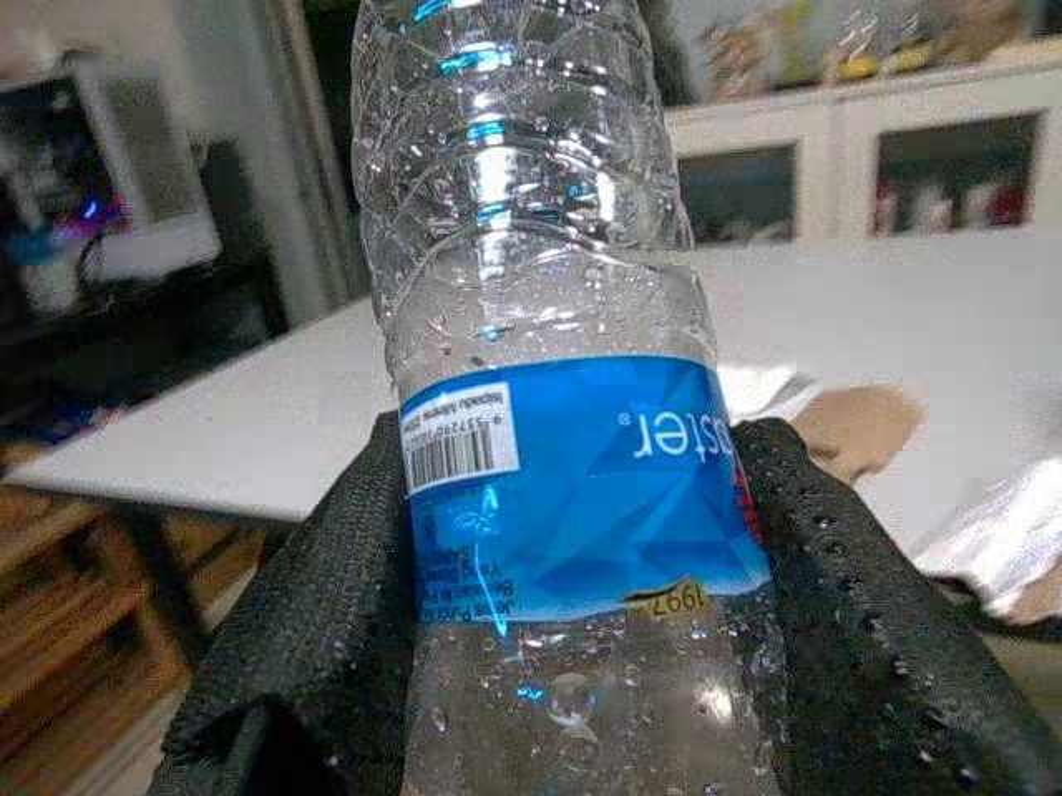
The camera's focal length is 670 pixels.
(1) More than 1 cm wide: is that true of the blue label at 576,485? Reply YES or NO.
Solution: YES
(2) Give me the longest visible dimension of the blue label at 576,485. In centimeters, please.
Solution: About 3.7 cm.
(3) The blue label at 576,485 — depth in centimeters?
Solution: The camera is 6.8 cm from the blue label at 576,485.
